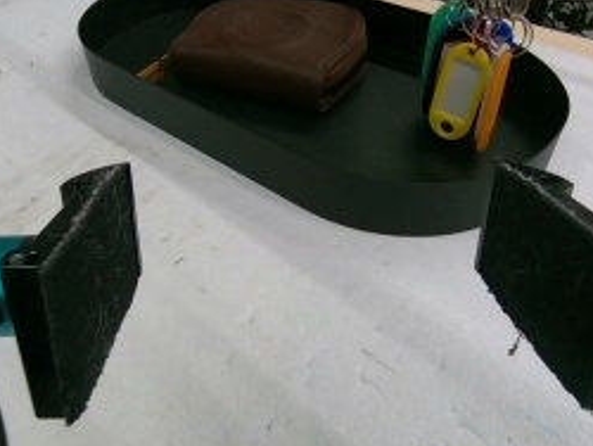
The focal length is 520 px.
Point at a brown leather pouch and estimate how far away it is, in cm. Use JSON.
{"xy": [273, 48], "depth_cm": 28.7}
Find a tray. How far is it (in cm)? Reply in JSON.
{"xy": [356, 153], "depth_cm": 26.3}
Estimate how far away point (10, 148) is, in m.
0.279
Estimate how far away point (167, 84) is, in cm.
31.7
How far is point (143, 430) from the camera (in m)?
0.165
